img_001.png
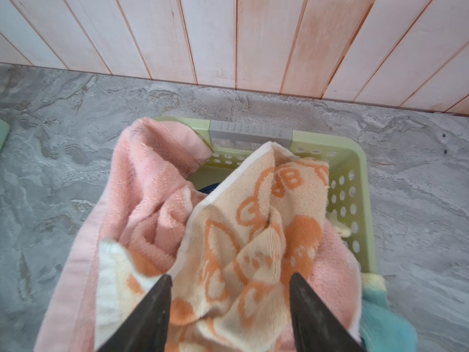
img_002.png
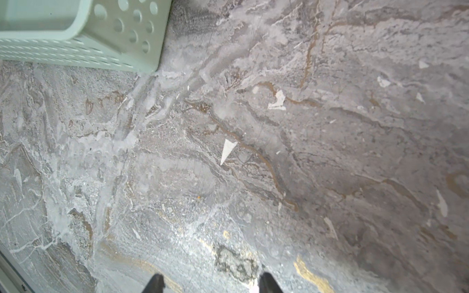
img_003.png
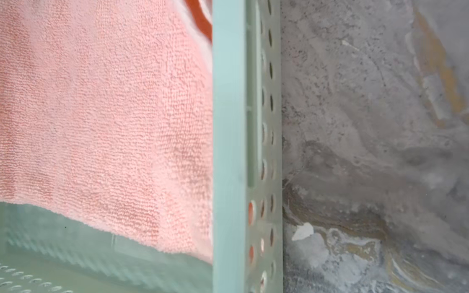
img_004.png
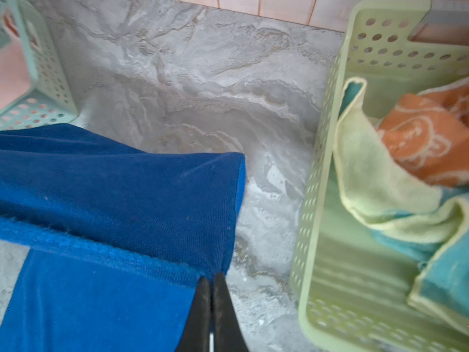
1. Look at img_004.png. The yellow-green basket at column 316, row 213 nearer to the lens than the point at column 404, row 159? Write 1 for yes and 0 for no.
1
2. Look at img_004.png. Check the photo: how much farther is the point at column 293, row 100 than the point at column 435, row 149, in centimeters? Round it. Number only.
8
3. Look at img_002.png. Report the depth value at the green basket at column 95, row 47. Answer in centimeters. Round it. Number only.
15
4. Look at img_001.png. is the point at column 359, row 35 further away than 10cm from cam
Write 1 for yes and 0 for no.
1
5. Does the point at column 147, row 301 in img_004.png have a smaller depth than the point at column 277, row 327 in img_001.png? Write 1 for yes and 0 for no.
0
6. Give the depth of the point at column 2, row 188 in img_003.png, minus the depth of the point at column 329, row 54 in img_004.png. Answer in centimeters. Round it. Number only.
-6
